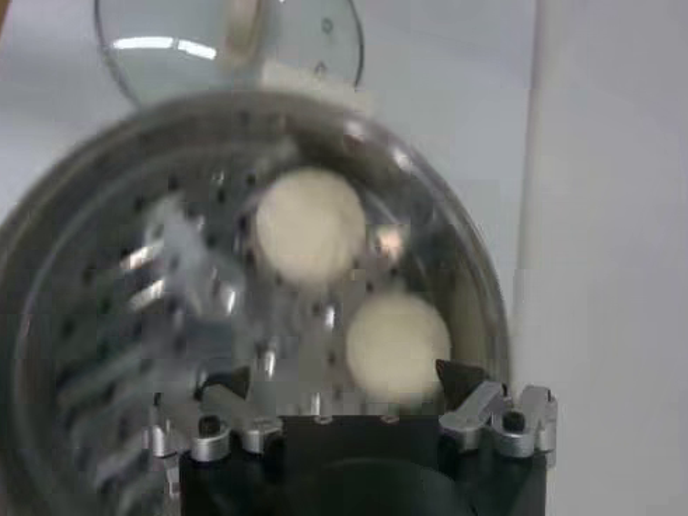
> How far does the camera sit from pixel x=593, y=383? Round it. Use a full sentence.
The depth of pixel x=593, y=383 is 0.47 m.
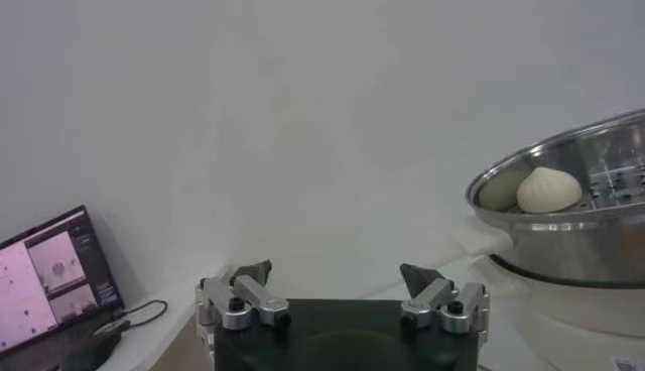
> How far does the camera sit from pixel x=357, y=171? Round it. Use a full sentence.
The depth of pixel x=357, y=171 is 0.71 m.
